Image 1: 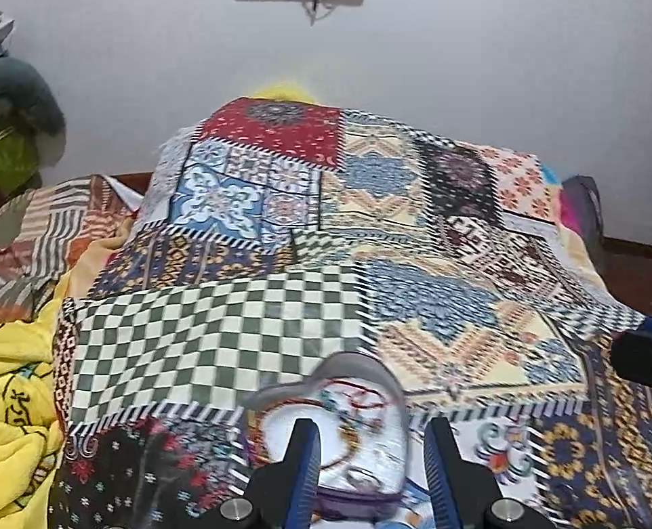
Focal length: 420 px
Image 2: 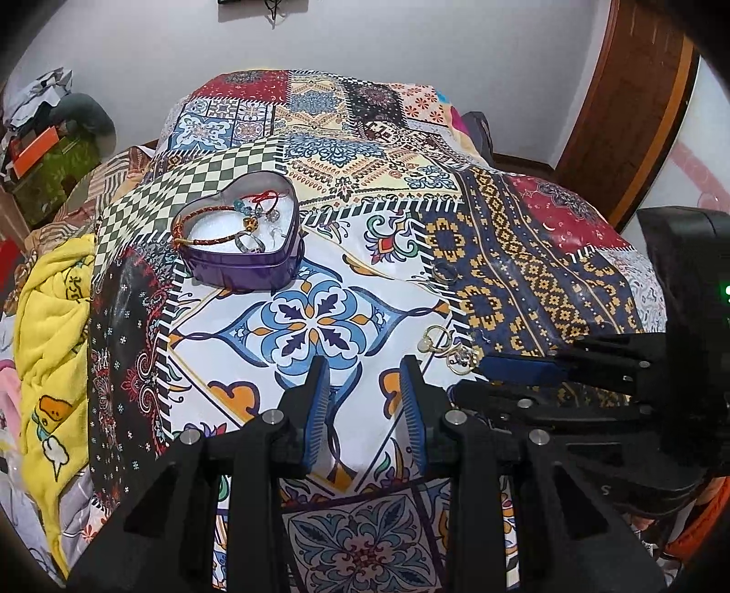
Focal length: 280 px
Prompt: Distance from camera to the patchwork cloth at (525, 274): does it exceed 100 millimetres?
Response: yes

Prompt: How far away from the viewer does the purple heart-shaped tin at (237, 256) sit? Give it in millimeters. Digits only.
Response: 157

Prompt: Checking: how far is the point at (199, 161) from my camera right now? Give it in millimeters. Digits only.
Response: 244

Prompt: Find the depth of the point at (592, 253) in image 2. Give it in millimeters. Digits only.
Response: 215

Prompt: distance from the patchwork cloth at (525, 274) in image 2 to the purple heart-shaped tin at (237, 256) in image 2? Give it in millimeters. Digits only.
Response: 233

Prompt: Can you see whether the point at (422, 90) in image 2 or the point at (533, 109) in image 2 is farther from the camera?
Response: point at (533, 109) in image 2

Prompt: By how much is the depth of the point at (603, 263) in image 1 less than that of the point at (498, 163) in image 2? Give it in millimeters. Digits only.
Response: 326

